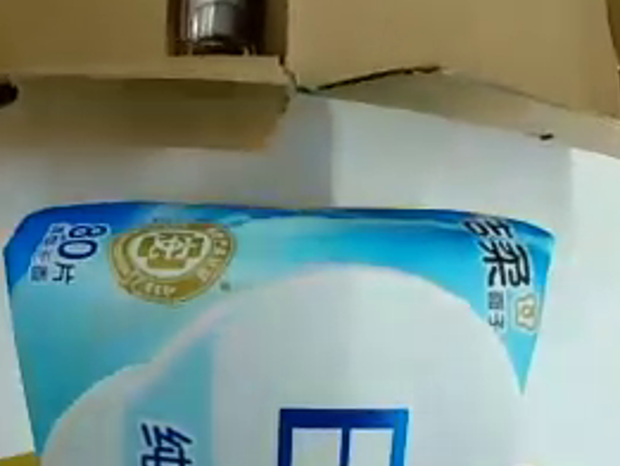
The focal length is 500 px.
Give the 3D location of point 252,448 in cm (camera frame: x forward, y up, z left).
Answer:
(6.1, -2.8, 0.7)

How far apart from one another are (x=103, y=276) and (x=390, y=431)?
4.7 centimetres

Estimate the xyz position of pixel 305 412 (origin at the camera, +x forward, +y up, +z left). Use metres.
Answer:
(0.063, -0.023, 0.000)

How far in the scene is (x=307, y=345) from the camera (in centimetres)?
6.4

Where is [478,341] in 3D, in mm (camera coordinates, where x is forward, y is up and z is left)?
(67, -15, -24)

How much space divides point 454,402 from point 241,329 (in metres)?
0.03

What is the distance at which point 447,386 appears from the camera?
0.06m

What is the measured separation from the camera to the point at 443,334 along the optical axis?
66mm

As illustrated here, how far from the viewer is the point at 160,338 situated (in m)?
0.07

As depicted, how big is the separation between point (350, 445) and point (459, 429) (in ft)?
0.05

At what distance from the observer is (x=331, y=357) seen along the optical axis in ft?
0.21

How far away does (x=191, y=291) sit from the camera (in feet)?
0.22

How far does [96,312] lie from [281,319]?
27 millimetres

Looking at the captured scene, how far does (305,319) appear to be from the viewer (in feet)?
0.21

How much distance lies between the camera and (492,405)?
64 millimetres

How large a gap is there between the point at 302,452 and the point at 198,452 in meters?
0.01

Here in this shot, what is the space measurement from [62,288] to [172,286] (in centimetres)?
1.9

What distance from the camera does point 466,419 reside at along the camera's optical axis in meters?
0.06
